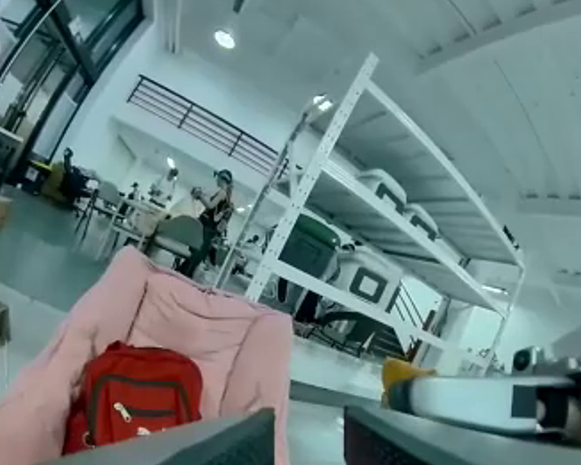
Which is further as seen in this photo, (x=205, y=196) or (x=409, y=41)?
(x=205, y=196)

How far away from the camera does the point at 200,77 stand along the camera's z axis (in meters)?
5.552

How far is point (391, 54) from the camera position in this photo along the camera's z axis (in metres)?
1.782

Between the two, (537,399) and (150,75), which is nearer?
(537,399)

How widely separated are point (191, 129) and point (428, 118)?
491.6cm

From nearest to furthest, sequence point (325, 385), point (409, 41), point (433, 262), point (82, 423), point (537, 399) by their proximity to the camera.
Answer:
point (537, 399)
point (82, 423)
point (325, 385)
point (433, 262)
point (409, 41)

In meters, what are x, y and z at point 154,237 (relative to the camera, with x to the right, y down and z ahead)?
(-1.299, 0.027, 2.449)

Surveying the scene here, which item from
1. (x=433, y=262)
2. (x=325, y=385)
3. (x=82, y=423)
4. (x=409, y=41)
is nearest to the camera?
(x=82, y=423)

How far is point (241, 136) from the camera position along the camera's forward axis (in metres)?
5.919

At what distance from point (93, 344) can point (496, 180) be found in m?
3.174

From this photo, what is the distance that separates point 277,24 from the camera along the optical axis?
3.857 m

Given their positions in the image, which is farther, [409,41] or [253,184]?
[253,184]

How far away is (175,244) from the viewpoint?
2.501 metres

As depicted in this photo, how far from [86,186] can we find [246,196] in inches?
126.41

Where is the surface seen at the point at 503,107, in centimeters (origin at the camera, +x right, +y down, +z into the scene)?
(151.6, -96.4, 159.6)

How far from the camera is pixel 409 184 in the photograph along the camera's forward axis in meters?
1.603

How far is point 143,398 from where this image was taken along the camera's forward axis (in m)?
0.464

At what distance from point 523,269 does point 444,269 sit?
0.840 metres

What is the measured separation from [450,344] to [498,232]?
0.764 meters

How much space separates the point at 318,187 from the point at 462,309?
1.728 meters

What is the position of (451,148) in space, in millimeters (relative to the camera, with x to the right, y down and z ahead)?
(1502, -832, 2305)

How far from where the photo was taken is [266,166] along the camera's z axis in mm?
6112

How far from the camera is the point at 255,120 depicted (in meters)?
5.953
